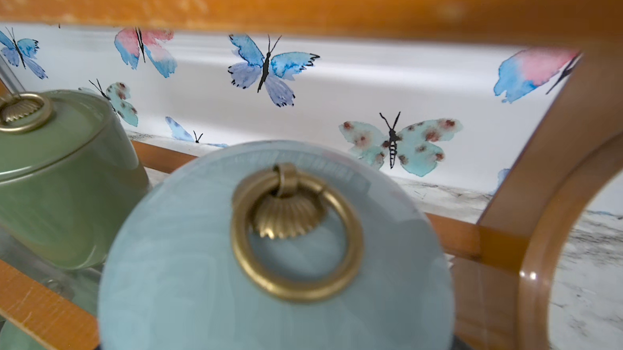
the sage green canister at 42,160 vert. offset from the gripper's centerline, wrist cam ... Up: 0.042 meters
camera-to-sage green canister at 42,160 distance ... 0.118 meters
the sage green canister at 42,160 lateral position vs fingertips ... Left: 0.103 meters
